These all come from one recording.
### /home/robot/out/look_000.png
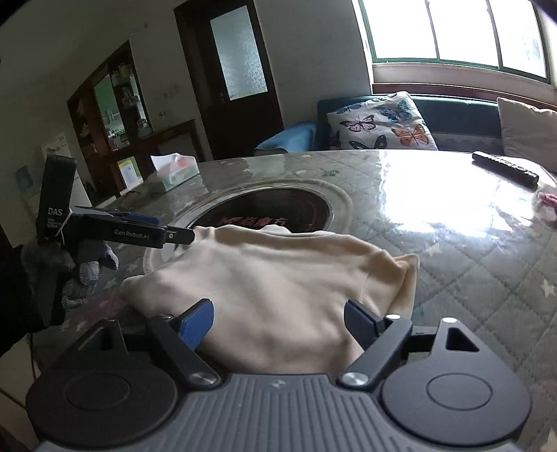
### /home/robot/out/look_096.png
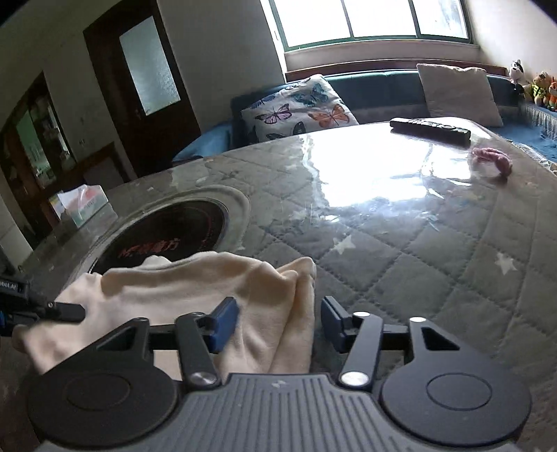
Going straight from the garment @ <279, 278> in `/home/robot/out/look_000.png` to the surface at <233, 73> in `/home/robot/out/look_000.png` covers 272 cm.
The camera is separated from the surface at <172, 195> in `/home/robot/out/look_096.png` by 44 cm.
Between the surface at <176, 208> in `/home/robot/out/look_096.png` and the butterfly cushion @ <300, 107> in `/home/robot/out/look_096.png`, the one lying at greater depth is the butterfly cushion @ <300, 107> in `/home/robot/out/look_096.png`.
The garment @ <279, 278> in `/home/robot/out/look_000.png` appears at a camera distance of 23 cm.
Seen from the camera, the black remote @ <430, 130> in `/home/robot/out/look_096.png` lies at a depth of 38 cm.
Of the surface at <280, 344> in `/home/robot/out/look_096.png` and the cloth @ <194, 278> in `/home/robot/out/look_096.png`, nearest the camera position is the surface at <280, 344> in `/home/robot/out/look_096.png`.
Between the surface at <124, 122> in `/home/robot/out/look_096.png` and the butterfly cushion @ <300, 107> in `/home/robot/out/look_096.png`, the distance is 179 cm.
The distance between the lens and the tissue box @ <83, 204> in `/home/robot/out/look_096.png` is 50 cm.
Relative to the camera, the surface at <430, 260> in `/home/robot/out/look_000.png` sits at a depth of 23 cm.
